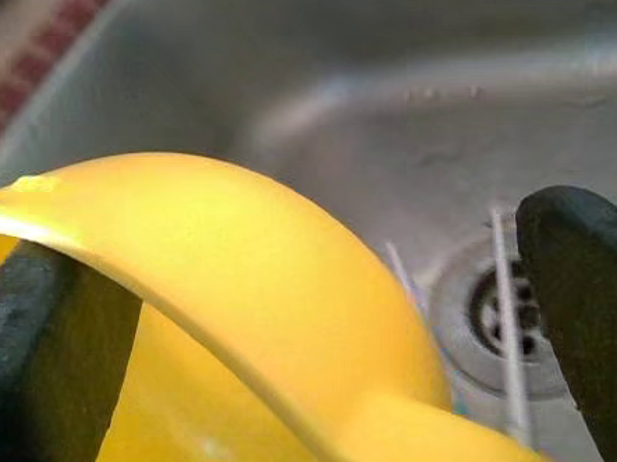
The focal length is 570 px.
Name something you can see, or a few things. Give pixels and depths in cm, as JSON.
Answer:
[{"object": "yellow bowl", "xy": [219, 316], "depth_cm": 6.8}]

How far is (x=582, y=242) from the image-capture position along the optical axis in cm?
7.9

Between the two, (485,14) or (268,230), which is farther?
(485,14)

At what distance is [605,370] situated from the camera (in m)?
0.076

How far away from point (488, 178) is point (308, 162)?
117mm

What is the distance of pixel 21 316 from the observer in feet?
0.207

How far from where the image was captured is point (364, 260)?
0.099m

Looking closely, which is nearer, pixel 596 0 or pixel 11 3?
pixel 596 0

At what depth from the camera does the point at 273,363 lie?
0.067 m

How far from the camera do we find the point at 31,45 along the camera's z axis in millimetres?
279

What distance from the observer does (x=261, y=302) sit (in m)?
0.073

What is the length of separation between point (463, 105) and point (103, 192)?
0.290 m

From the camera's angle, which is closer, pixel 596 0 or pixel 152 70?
pixel 596 0

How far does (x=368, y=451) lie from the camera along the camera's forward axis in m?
0.062

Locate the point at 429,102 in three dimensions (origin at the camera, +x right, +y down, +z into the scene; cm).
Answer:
(7.4, -8.0, 34.2)

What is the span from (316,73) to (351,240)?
272 mm

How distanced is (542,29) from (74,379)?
0.944 feet

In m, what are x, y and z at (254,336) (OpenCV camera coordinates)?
(-0.007, 0.012, 0.069)
